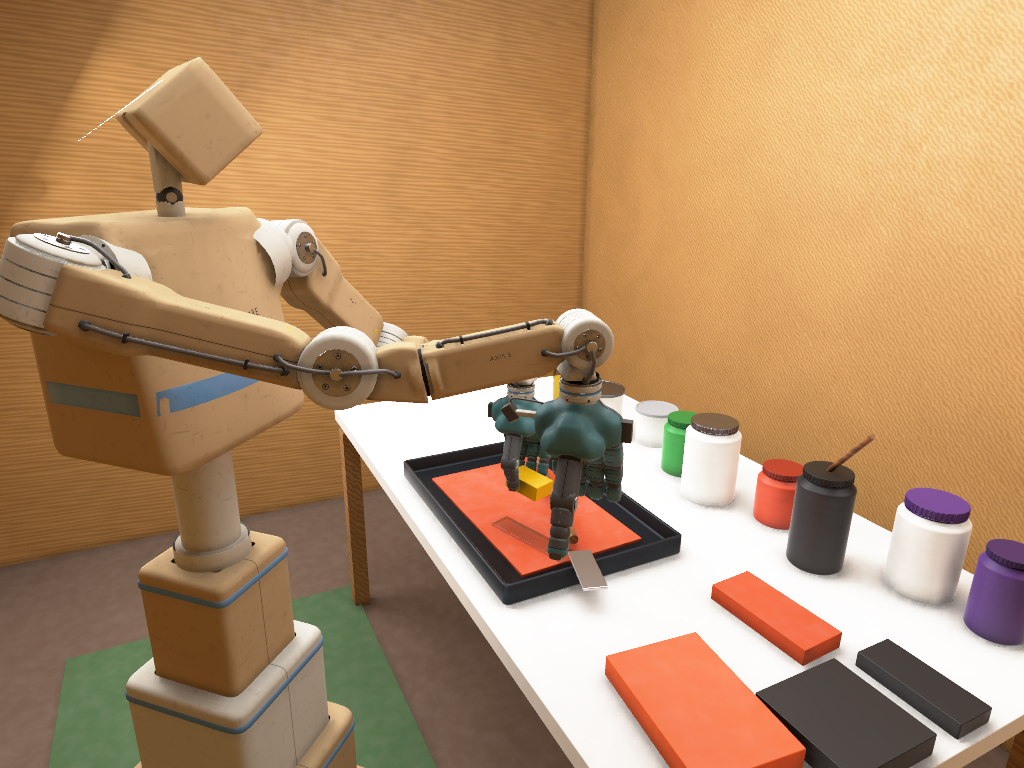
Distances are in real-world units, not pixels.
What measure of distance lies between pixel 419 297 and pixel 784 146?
1.68m

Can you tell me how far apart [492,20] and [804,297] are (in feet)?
5.98

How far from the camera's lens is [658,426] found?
2048 millimetres

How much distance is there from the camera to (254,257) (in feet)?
3.70

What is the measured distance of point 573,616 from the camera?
131.7 centimetres

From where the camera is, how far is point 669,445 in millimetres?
1874

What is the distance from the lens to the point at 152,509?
2.97 meters

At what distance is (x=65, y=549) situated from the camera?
2859mm

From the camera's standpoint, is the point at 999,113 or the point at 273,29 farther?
the point at 273,29

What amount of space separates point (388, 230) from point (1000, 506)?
2.46 m

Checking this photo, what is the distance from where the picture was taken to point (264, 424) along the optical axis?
3.697 feet

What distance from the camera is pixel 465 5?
294.6cm

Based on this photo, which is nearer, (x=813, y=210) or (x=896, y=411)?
(x=896, y=411)

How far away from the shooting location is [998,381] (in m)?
1.83

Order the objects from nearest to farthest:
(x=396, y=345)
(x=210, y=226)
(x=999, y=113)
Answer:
(x=396, y=345), (x=210, y=226), (x=999, y=113)

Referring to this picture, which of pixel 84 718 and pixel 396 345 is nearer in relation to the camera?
pixel 396 345

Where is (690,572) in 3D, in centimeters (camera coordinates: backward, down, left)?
(-145.9, 40.1, -38.0)

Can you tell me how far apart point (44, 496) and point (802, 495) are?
283.7 centimetres

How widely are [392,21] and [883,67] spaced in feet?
6.16

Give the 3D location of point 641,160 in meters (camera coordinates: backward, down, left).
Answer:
(-3.048, -0.994, -0.576)

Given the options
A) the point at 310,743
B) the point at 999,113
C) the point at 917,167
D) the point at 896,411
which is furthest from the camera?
the point at 896,411

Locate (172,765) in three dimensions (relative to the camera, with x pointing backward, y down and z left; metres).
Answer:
(-1.232, 0.686, 0.610)

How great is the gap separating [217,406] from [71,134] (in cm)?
206.3
